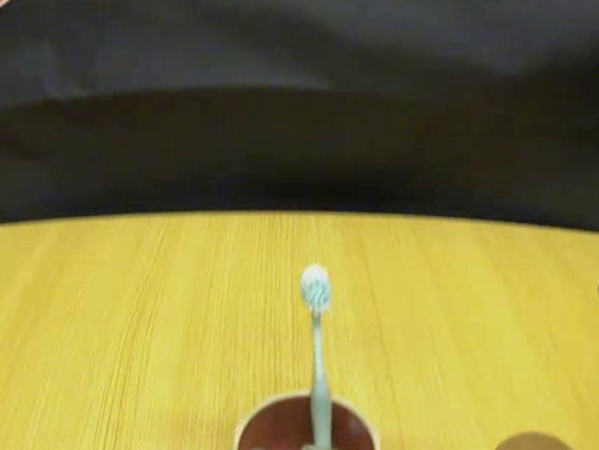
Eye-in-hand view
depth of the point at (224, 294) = 43.5 cm.
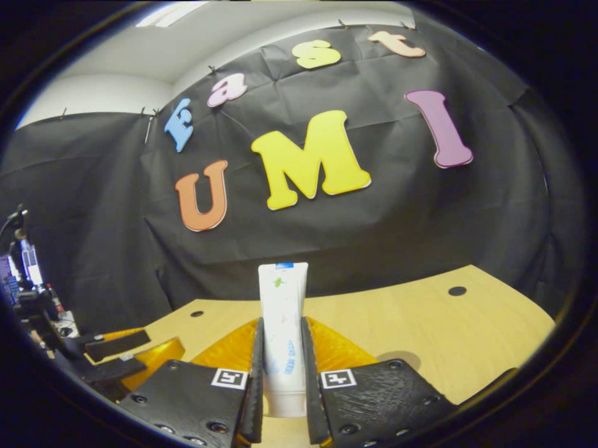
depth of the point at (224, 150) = 76.0 cm.
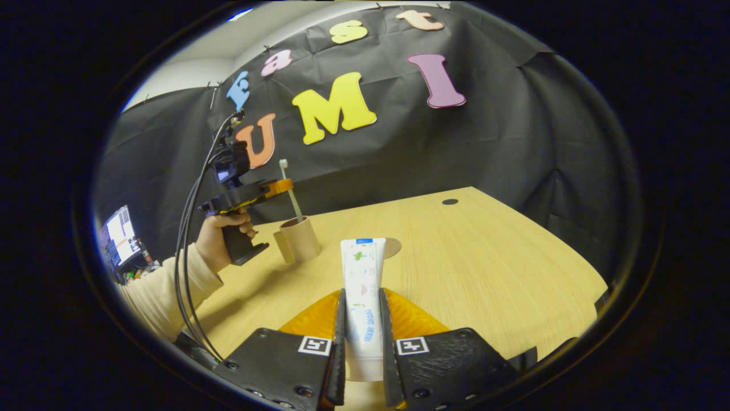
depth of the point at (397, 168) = 69.2 cm.
